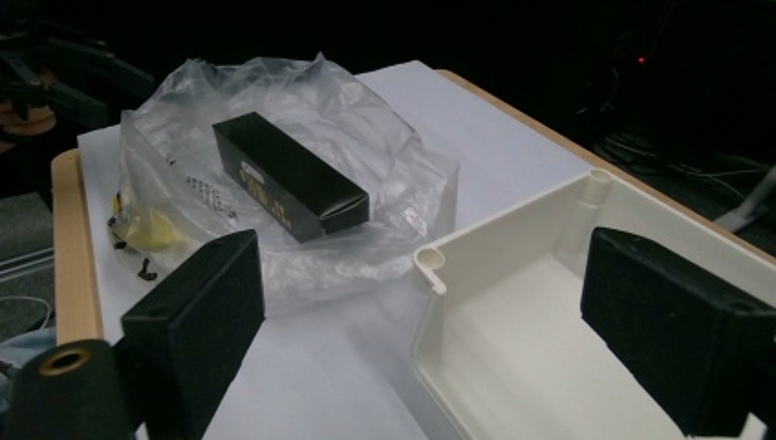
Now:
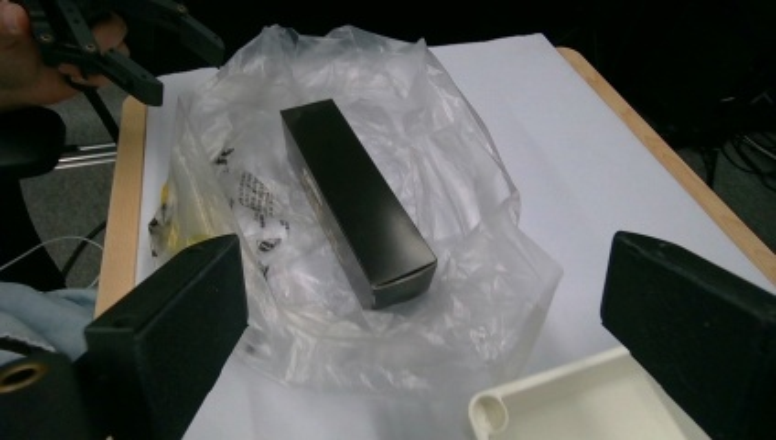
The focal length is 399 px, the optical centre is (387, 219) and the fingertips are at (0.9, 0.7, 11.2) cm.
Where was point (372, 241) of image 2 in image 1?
[313, 190]
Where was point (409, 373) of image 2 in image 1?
[362, 263]
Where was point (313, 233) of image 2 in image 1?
[260, 216]
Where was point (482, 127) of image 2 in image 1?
[379, 98]
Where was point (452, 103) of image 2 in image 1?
[353, 87]
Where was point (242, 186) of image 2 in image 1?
[189, 187]
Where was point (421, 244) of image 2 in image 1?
[353, 186]
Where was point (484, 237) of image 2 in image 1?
[399, 169]
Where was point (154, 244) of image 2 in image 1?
[117, 238]
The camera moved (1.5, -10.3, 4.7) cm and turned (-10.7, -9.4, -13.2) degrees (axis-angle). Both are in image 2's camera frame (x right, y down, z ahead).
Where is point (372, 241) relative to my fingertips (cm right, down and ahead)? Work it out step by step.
Same point in image 1: (313, 190)
Lens distortion: small
With the camera's turn undone = (313, 190) rotated by (10.7, 9.4, 13.2) degrees = (395, 106)
Disparity in y = 106 - 241 = -135 px
Pixels from centre = 106 - 219 = -113 px
Depth = (focal length * move down - pixels from centre * move ahead) / disparity = (399 * (-10.3) - (-113) * 4.7) / (-135) = (-4109.7 - (-531.1)) / (-135) = -3578.6 / (-135) = 26.5 cm
Right of the camera = (x - centre x) * depth / focal length = (372 - 387) * 26.5 / 399 = -1.0 cm
Down from the camera = (y - centre y) * depth / focal length = (241 - 219) * 26.5 / 399 = 1.5 cm
From the fingertips = (right, down, depth) - fingertips = (-1.0, 1.5, 26.5) - (0.9, 0.7, 11.2) = (-1.9, 0.8, 15.3) cm
Would closing now pinch that exact spot? no
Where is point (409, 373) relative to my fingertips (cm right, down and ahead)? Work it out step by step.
Same point in image 1: (362, 263)
Lens distortion: small
With the camera's turn undone = (362, 263) rotated by (10.7, 9.4, 13.2) degrees = (426, 189)
Disparity in y = 189 - 373 = -184 px
Pixels from centre = 189 - 219 = -30 px
Depth = (focal length * move down - pixels from centre * move ahead) / disparity = (399 * (-10.3) - (-30) * 4.7) / (-184) = (-4109.7 - (-141)) / (-184) = -3968.7 / (-184) = 21.6 cm
Right of the camera = (x - centre x) * depth / focal length = (409 - 387) * 21.6 / 399 = 1.2 cm
Down from the camera = (y - centre y) * depth / focal length = (373 - 219) * 21.6 / 399 = 8.3 cm
From the fingertips = (right, down, depth) - fingertips = (1.2, 8.3, 21.6) - (0.9, 0.7, 11.2) = (0.3, 7.6, 10.4) cm
Would closing now pinch that exact spot? no
